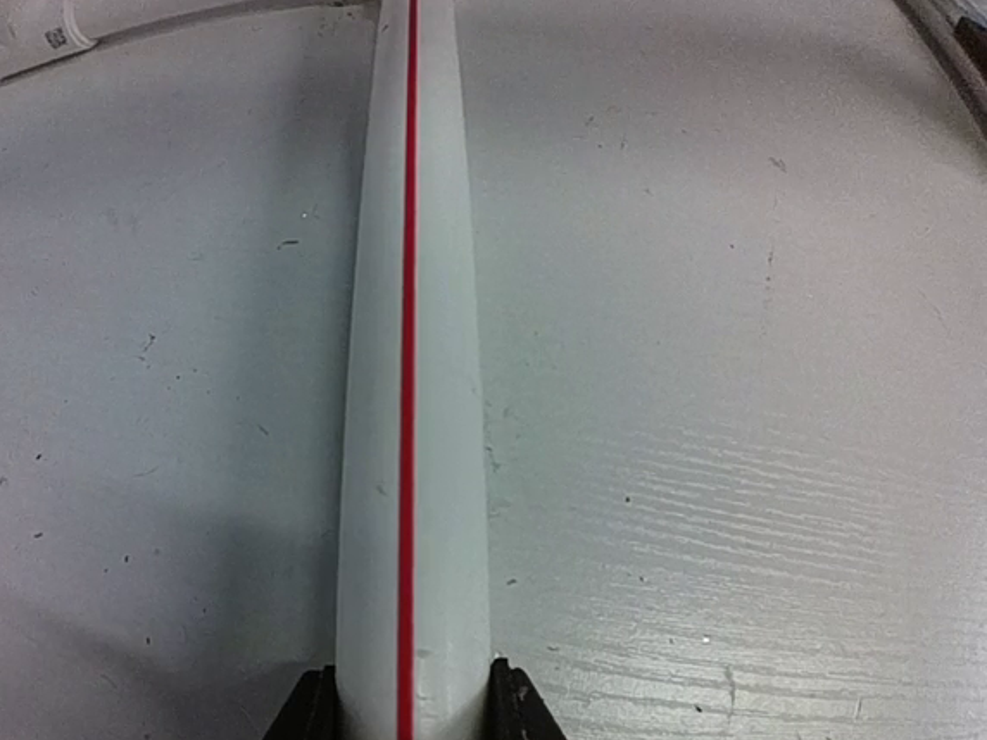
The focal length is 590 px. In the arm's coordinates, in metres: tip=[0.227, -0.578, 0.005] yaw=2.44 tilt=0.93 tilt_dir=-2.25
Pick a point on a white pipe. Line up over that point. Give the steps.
White pipe: at (444, 654)
Where the gripper would land: (422, 690)
Error right in the image ~ 0.004 m
Error up in the image ~ 0.006 m
Image right, in the arm's axes = (cos(yaw), sin(yaw)) = (cos(2.44), sin(2.44)) = (-0.764, 0.645)
Image up, in the arm's axes = (-sin(yaw), cos(yaw)) = (-0.645, -0.764)
Move = error right * image right + error up * image up = 0.004 * (-0.764, 0.645) + 0.006 * (-0.645, -0.764) = (-0.007, -0.002) m
Goal = tip + move = (0.227, -0.578) + (-0.007, -0.002) = (0.220, -0.580) m
Distance to move = sqrt((-0.007)**2 + (-0.002)**2) = 0.007 m
Lined up already (within 0.02 m)? 0.007 < 0.02, so yes
